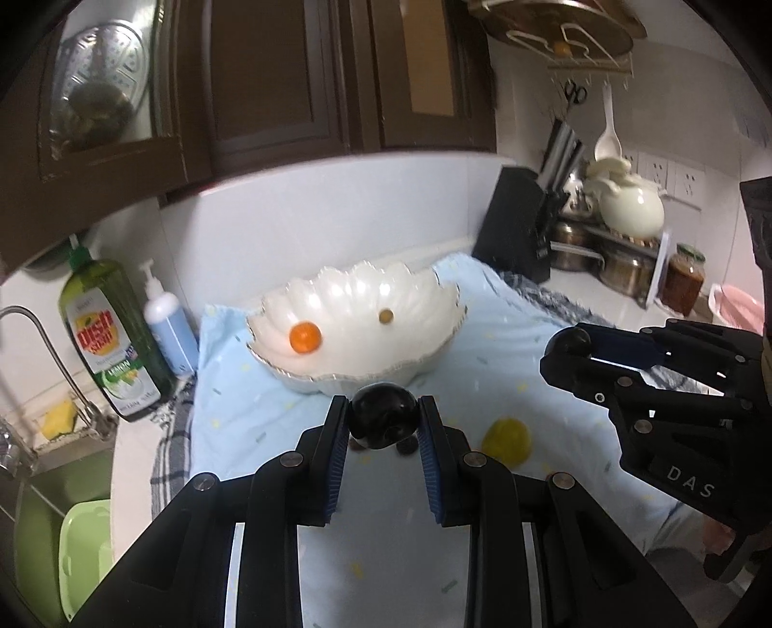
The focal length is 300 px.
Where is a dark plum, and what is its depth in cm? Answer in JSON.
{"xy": [384, 416], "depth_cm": 10.6}
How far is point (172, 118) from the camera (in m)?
0.234
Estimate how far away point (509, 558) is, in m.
0.043
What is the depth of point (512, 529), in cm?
5.1
